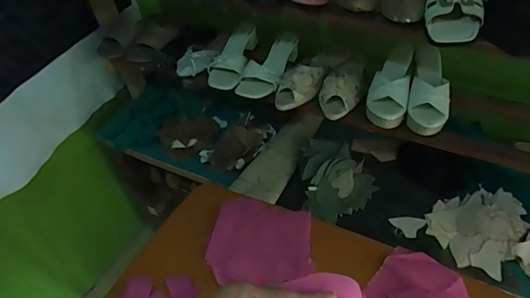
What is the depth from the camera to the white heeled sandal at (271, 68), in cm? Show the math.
Opposite edges: (290, 32), (248, 98)
Actual size across the view ≈ 19.4 cm
Apparent size = sqrt((290 - 248)^2 + (98 - 32)^2) = 78 px
Focal length ≈ 400 px
Distance from the camera = focal length * actual size / apparent size = 400 * 19.4 / 78 = 99.5 cm
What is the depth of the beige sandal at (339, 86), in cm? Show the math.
Opposite edges: (357, 60), (328, 119)
Actual size across the view ≈ 15.5 cm
Apparent size = sqrt((357 - 328)^2 + (119 - 60)^2) = 66 px
Distance from the camera = focal length * actual size / apparent size = 400 * 15.5 / 66 = 93.9 cm
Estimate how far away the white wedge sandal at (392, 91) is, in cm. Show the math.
Opposite edges: (399, 43), (385, 129)
Actual size across the view ≈ 19.4 cm
Apparent size = sqrt((399 - 385)^2 + (129 - 43)^2) = 87 px
Distance from the camera = focal length * actual size / apparent size = 400 * 19.4 / 87 = 89.2 cm
